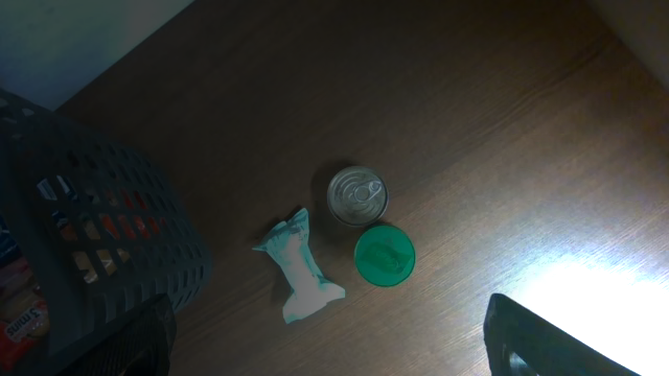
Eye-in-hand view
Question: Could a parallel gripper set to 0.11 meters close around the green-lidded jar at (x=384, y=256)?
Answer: Yes

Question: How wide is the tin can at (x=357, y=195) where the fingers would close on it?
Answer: 0.075 meters

